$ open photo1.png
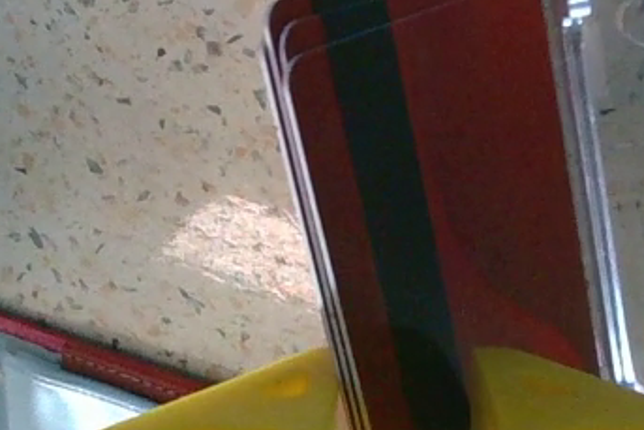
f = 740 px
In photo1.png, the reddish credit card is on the right.
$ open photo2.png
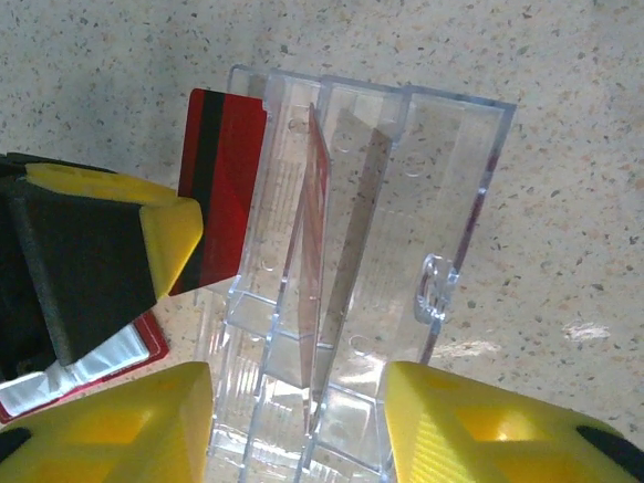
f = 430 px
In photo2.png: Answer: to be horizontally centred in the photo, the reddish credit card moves right.
